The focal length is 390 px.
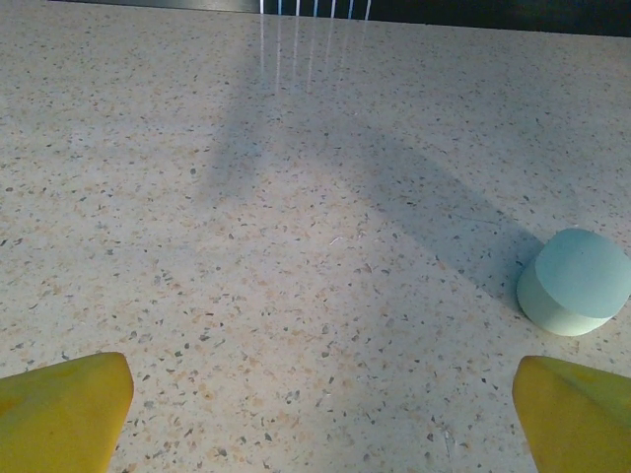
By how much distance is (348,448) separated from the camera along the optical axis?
14.5 cm

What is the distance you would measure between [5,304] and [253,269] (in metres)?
0.111

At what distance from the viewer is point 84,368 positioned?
79 millimetres

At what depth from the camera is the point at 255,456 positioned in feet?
0.461

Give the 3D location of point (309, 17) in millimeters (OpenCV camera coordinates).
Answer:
(-7, -229, 398)

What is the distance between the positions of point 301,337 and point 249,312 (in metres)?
0.026

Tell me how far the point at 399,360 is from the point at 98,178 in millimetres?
195

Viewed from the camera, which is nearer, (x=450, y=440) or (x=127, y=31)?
(x=450, y=440)

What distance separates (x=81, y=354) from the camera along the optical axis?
0.158 metres

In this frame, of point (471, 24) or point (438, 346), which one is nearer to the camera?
point (438, 346)

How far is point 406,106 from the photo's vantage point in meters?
0.303

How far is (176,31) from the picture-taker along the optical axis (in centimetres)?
35.2

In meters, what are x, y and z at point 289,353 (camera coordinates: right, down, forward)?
(-0.011, 0.051, 0.167)

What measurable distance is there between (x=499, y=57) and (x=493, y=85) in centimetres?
6.3

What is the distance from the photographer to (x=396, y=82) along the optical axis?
327 mm

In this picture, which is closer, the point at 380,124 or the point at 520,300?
the point at 520,300

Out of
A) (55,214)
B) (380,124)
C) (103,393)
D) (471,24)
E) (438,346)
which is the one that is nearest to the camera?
(103,393)

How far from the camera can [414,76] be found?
0.336m

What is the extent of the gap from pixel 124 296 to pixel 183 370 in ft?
0.157

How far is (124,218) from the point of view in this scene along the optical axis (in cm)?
20.7

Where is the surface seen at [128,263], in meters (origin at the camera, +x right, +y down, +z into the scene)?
(-0.092, 0.014, 0.189)

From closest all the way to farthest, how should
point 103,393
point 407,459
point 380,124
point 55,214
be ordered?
point 103,393
point 407,459
point 55,214
point 380,124

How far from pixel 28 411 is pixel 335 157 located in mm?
218
